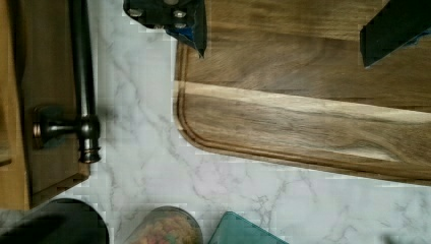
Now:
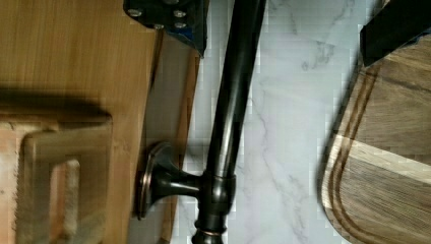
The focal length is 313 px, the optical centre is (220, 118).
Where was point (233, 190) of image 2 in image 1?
[99, 123]
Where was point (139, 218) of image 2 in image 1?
[38, 149]
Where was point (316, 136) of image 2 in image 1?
[168, 85]
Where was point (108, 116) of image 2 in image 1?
out of view
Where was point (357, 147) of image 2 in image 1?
[189, 86]
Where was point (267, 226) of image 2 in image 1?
[152, 153]
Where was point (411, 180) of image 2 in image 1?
[226, 100]
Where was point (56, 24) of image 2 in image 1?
out of view
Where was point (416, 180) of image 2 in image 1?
[229, 99]
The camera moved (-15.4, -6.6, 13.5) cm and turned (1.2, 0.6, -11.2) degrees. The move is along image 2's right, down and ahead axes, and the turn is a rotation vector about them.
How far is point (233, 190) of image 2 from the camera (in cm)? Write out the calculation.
In image 1: (99, 123)
Lens distortion: small
Without the rotation = (99, 123) rotated by (-1.2, -0.6, 11.2) degrees = (96, 106)
Parallax in x = 96 - 233 = -137 px
Pixels from centre = 96 - 220 = -124 px
Depth = (focal length * move right - pixels from centre * move ahead) / parallax = (313 * (-15.4) - (-124) * 13.5) / (-137) = (-4820.2 - (-1674)) / (-137) = -3146.2 / (-137) = 23.0 cm
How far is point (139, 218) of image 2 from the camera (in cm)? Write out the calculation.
In image 1: (38, 149)
Lens distortion: small
Without the rotation = (38, 149) rotated by (-1.2, -0.6, 11.2) degrees = (30, 119)
Parallax in x = 30 - 139 = -109 px
Pixels from centre = 30 - 220 = -190 px
Depth = (focal length * move right - pixels from centre * move ahead) / parallax = (313 * (-15.4) - (-190) * 13.5) / (-109) = (-4820.2 - (-2565)) / (-109) = -2255.2 / (-109) = 20.7 cm
